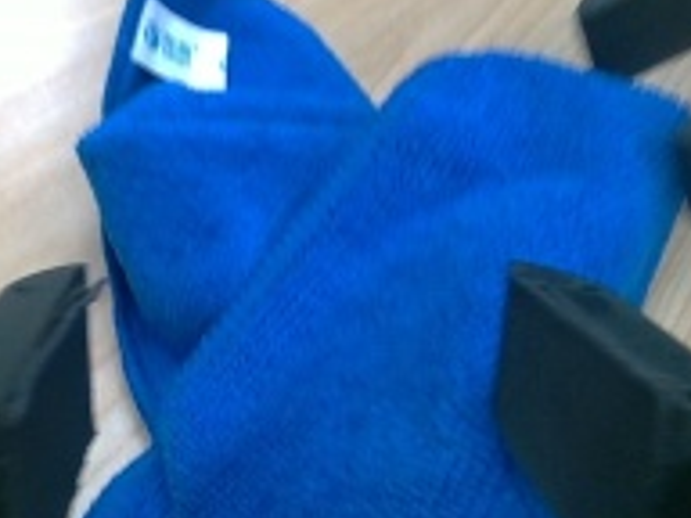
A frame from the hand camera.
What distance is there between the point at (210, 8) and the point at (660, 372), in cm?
19.1 cm or so.
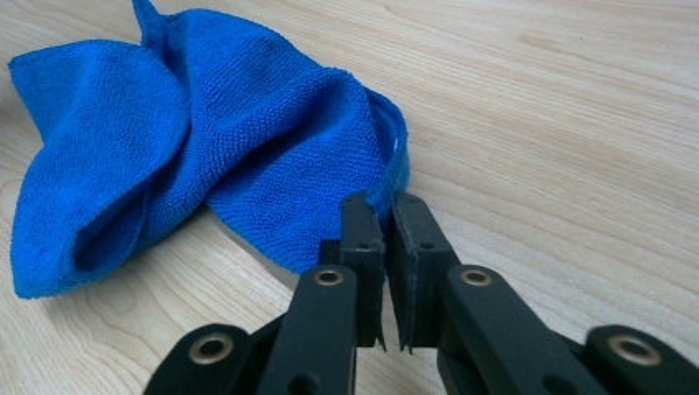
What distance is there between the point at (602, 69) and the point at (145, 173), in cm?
21.4 cm or so.
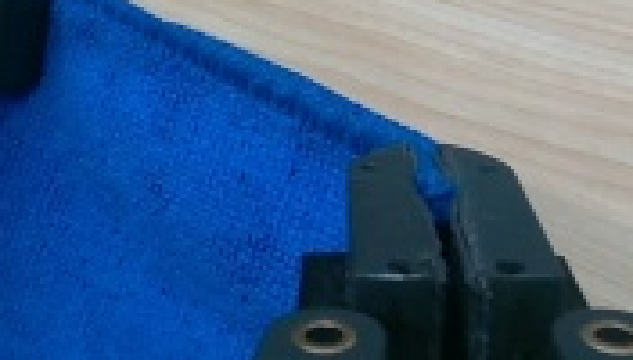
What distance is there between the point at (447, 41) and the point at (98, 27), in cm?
18.0 cm or so.
